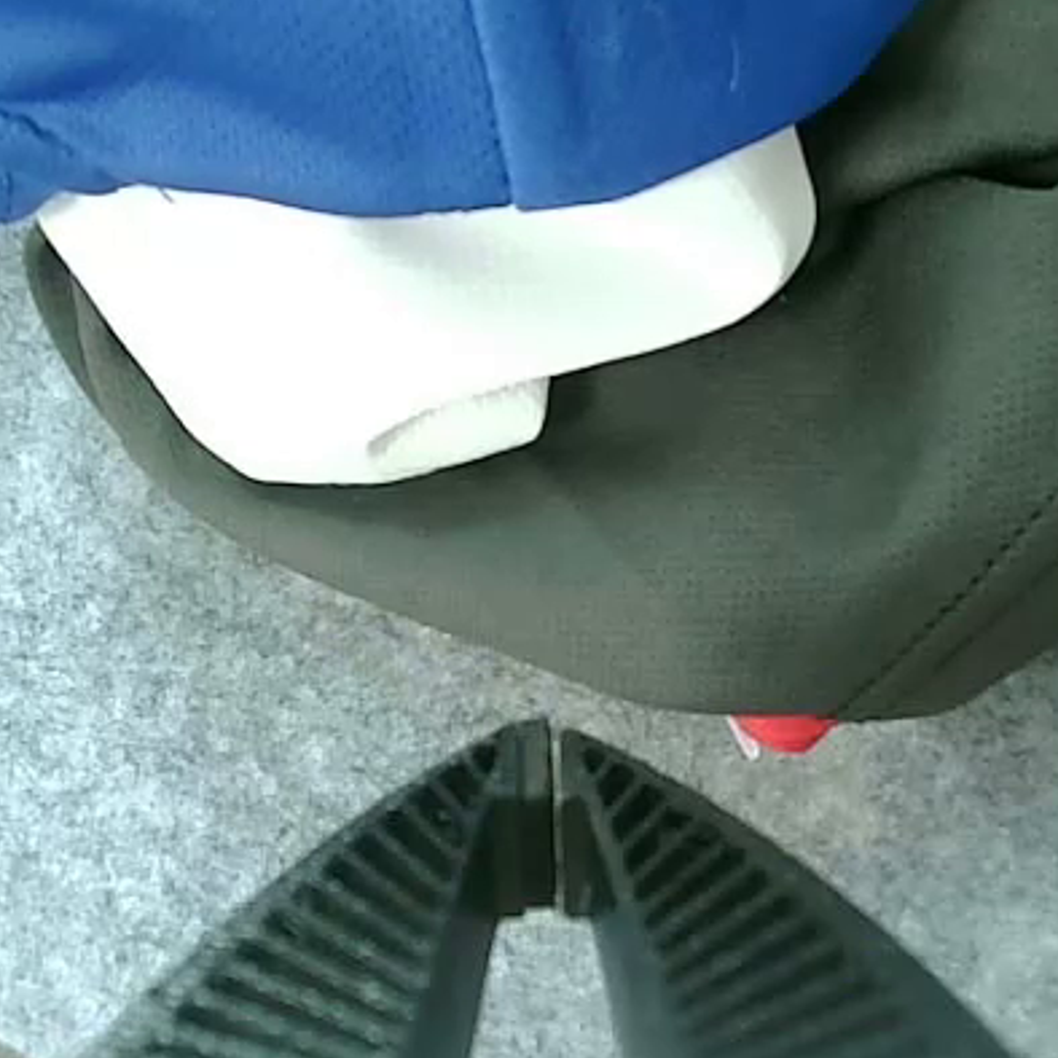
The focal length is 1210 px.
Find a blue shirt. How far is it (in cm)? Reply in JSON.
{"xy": [439, 41], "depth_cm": 10.9}
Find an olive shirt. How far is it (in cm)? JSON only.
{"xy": [973, 441], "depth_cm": 14.2}
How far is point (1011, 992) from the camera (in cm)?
18.0
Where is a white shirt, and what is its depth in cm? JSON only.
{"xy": [439, 307], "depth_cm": 14.2}
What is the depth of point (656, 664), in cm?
15.2
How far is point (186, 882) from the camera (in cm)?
22.8
